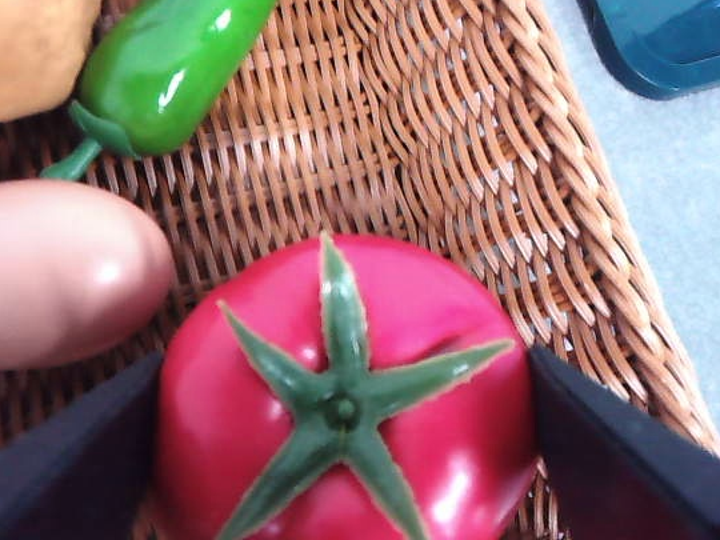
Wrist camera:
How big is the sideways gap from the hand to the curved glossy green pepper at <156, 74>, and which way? Left by 5.0 cm
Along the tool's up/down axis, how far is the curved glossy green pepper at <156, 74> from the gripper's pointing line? Up by 5.2 cm
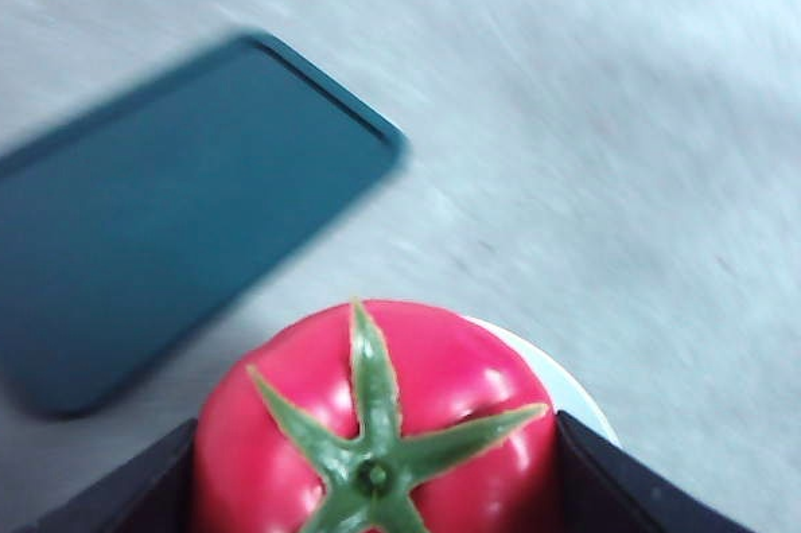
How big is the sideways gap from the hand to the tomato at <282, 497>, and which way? Left by 1.8 cm
